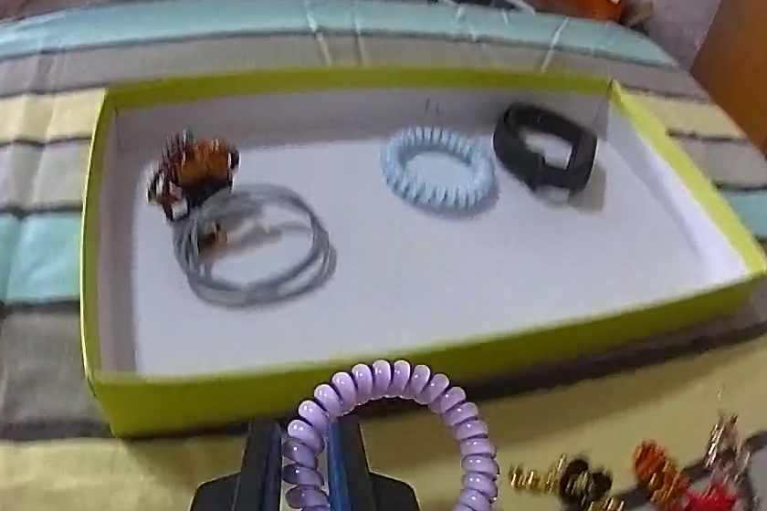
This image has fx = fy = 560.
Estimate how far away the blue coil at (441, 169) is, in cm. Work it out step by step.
Real span ≈ 5.3 cm
Endpoints: (381, 159), (494, 179)
Span in the image = √((494 - 381)² + (179 - 159)²) = 115 px
Distance = focal length · real span / span in the image = 560 · 5.3 / 115 = 25.8 cm
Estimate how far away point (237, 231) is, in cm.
21.9
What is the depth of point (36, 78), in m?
0.288
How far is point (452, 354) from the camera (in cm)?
16.0
